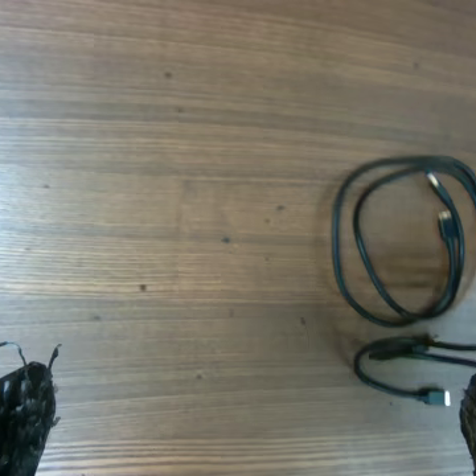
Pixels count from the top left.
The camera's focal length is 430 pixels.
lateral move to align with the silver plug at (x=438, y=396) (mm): 172 to the right
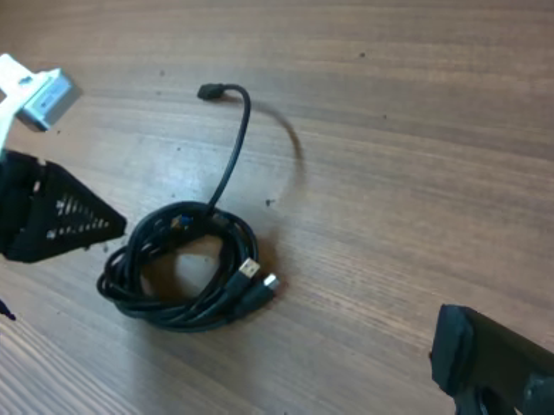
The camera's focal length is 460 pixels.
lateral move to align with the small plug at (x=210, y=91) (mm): 15 to the left
